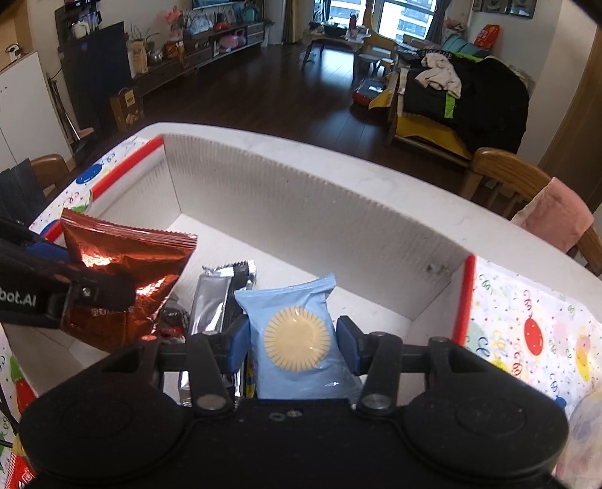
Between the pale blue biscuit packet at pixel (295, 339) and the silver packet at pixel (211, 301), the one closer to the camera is the pale blue biscuit packet.
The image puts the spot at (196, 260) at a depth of 26.9 cm.
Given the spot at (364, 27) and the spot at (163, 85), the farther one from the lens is the spot at (364, 27).
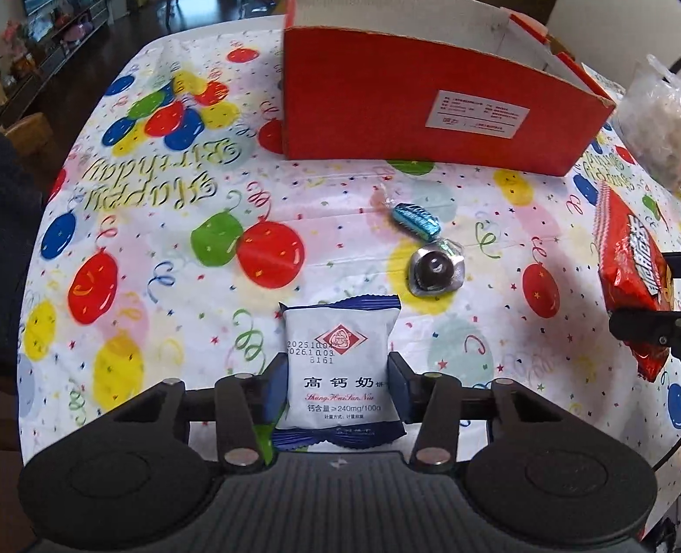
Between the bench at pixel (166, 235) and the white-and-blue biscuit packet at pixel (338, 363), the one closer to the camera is the white-and-blue biscuit packet.
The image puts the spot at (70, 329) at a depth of 15.8 cm.
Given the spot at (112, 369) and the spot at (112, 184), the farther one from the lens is the spot at (112, 184).
